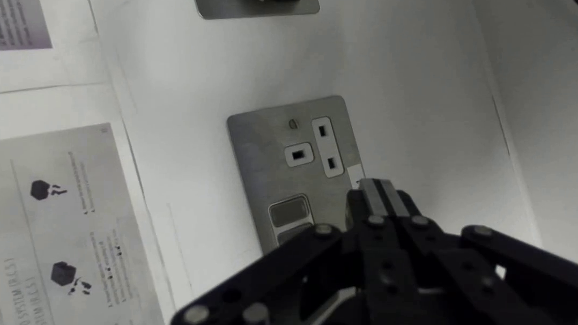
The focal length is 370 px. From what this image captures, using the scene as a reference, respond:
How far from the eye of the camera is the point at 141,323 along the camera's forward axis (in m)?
0.186

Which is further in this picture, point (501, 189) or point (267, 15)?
point (501, 189)

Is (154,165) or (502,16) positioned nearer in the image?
(154,165)

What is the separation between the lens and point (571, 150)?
0.919 feet

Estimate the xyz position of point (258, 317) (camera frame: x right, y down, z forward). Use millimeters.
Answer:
(-7, 36, 86)

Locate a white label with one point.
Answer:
[354, 174]

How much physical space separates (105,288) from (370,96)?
0.661ft

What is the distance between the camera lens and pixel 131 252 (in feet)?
0.617

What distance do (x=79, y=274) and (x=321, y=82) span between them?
0.176 metres

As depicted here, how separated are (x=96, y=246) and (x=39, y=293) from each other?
28 mm

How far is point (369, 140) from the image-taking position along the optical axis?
258 millimetres

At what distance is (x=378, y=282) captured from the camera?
88 millimetres

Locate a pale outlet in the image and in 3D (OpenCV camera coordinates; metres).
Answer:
(327,147), at (0.026, -0.010, 0.243)

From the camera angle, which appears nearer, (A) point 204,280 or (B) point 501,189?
(A) point 204,280

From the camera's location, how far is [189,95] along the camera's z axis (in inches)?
8.32

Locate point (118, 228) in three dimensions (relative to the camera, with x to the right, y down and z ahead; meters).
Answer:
(-0.085, 0.033, 0.187)

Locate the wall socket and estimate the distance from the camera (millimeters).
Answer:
(299, 175), 232 millimeters

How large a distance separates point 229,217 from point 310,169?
0.060 metres

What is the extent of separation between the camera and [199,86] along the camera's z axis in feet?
0.703

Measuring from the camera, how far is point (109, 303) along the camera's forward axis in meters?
0.181
